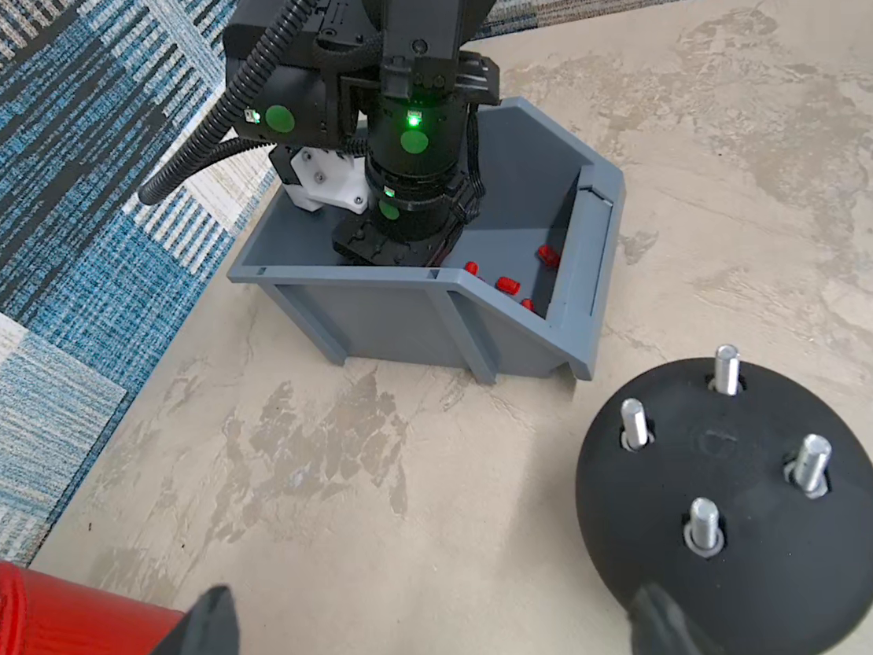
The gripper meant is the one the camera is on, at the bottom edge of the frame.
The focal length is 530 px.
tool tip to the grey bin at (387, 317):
27.4 cm
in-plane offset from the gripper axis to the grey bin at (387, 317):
3.5 cm to the left and 7.6 cm down
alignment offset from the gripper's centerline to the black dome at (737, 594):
10.4 cm to the right and 7.7 cm down
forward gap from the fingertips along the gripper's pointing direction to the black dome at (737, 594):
6.1 cm
